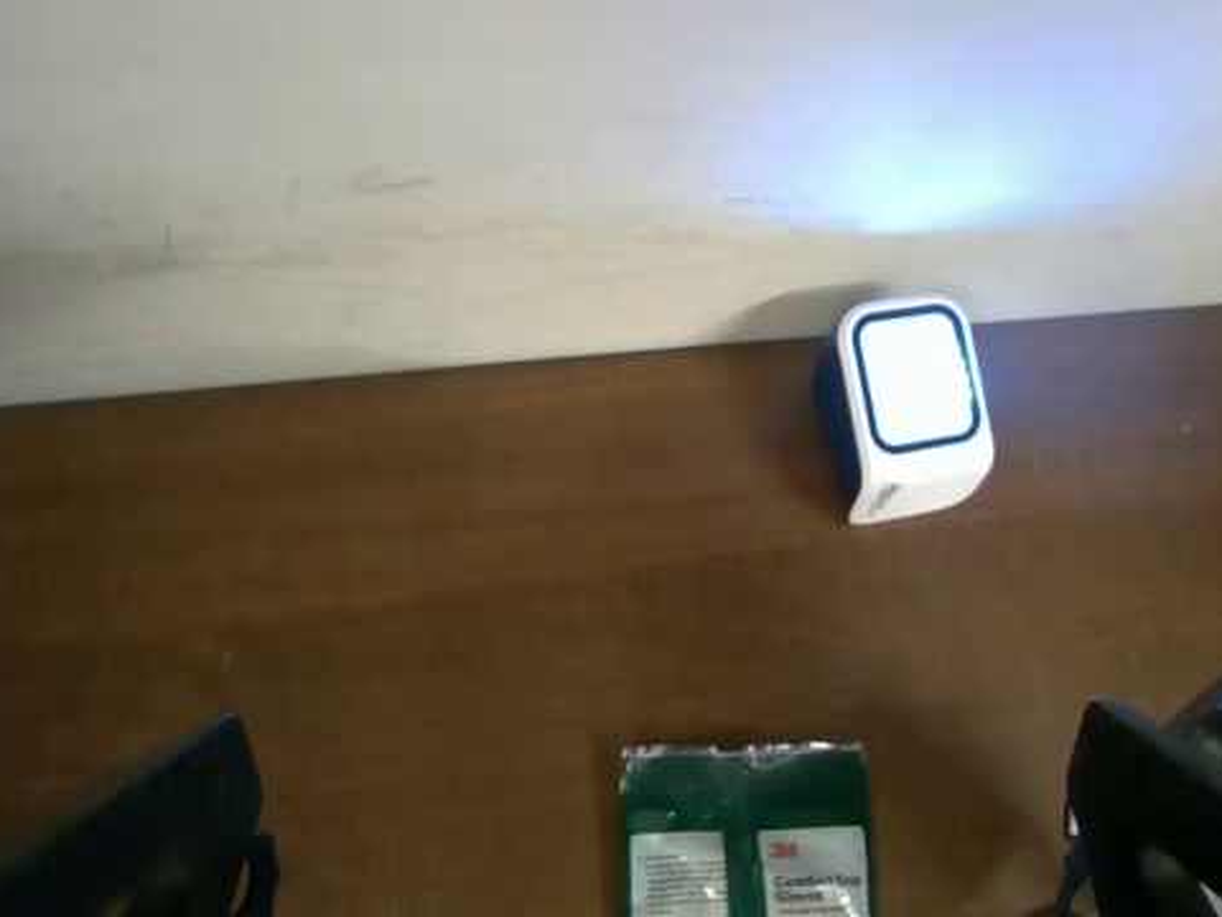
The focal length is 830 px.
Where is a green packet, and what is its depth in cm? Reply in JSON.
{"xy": [749, 816], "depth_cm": 45.6}
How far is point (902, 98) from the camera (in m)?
0.390
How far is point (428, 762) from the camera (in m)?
0.451
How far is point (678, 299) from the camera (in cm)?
52.1
